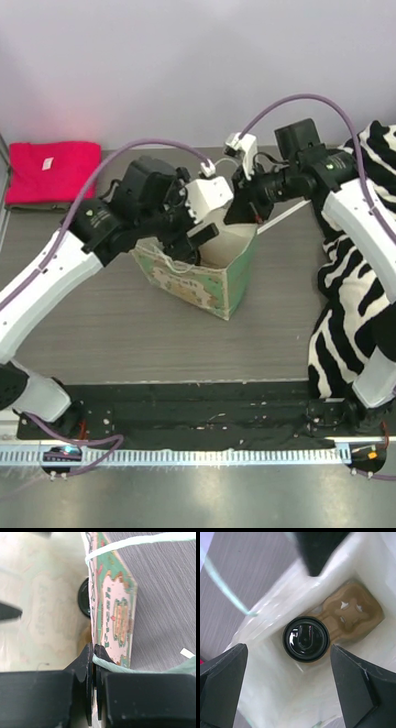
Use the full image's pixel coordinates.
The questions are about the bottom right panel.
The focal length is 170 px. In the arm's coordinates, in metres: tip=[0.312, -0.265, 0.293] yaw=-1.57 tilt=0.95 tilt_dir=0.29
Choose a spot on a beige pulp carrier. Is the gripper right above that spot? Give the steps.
Beige pulp carrier: pixel (355, 610)
Going straight down, the gripper lands at: (323, 638)
Error right in the image ≈ 0.055 m
Error up in the image ≈ 0.057 m
Image right, in the arm's axes = (cos(yaw), sin(yaw)) = (cos(-1.57), sin(-1.57)) = (0.001, -1.000)
Image up, in the arm's axes = (-sin(yaw), cos(yaw)) = (1.000, 0.001)
Move = error right * image right + error up * image up = 0.055 * (0.001, -1.000) + 0.057 * (1.000, 0.001) = (0.057, -0.055) m
Goal = tip + move = (0.312, -0.265) + (0.057, -0.055) = (0.369, -0.320) m
Distance to move = sqrt(0.057^2 + (-0.055)^2) = 0.079 m
Lined up (within 0.02 m)? 0.079 >= 0.02, so no
